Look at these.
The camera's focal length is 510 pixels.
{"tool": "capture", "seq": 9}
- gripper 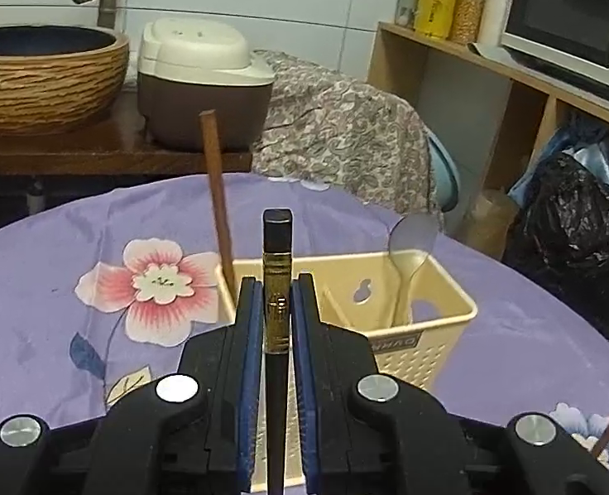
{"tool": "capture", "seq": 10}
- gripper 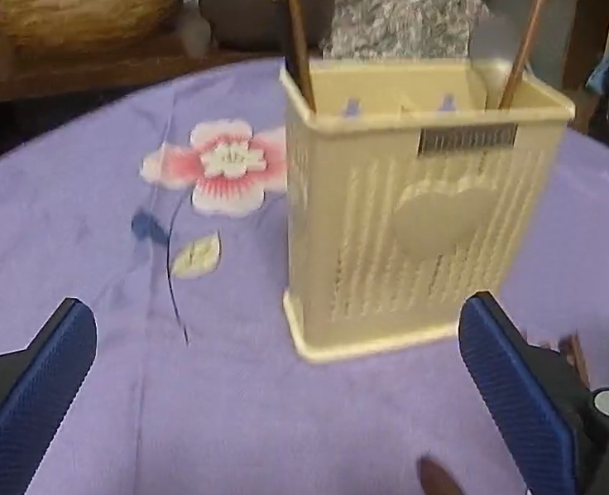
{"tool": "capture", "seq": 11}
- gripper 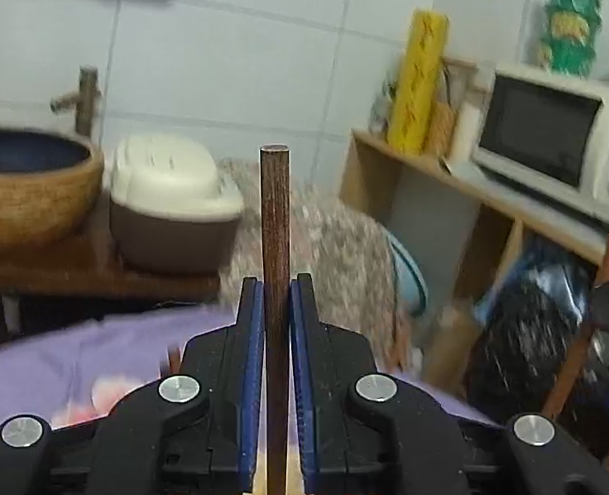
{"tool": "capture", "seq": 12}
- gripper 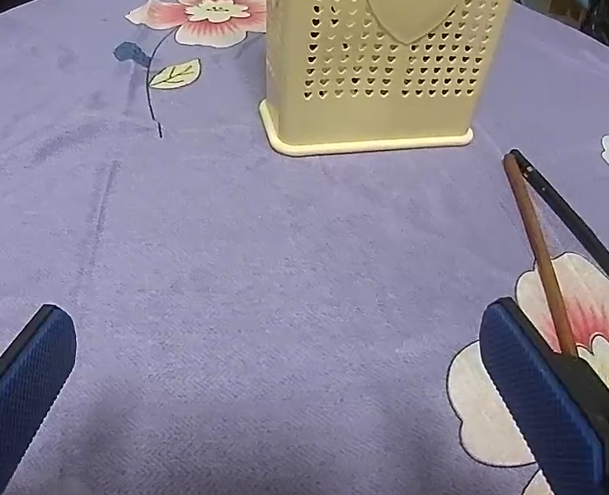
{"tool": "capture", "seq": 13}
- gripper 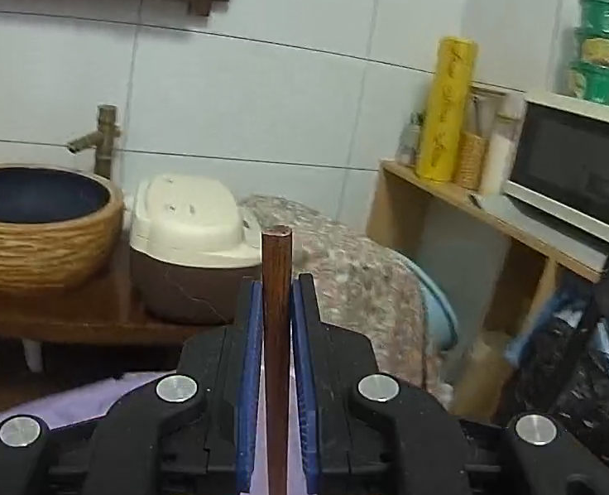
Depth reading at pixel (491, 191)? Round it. approx. 113 cm
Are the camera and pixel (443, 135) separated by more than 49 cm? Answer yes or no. yes
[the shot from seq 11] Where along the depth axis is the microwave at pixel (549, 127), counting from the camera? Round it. approx. 93 cm
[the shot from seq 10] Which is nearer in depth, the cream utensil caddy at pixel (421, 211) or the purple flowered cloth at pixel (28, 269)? the cream utensil caddy
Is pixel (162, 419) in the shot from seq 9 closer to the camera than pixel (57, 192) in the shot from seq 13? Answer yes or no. yes
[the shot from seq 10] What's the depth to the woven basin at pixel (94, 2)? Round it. approx. 67 cm
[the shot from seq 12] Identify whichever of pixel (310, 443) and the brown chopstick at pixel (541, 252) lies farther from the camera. the brown chopstick at pixel (541, 252)
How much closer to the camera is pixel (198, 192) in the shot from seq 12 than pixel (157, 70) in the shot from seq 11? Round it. 87 cm
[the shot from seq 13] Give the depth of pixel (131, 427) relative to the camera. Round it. approx. 7 cm
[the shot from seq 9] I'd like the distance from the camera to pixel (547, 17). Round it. approx. 91 cm
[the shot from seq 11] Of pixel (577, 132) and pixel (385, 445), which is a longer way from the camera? pixel (577, 132)
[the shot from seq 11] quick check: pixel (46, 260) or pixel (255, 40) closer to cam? pixel (46, 260)
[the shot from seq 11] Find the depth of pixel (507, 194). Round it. approx. 100 cm
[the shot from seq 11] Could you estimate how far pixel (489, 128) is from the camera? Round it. approx. 109 cm
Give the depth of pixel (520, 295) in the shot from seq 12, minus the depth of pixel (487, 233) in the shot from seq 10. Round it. -4 cm
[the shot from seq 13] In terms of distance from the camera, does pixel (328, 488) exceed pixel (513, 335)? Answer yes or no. no
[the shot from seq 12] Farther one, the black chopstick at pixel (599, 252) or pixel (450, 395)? the black chopstick at pixel (599, 252)
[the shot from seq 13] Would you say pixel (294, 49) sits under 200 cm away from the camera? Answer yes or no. yes
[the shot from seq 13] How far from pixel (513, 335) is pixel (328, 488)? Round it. approx. 129 cm
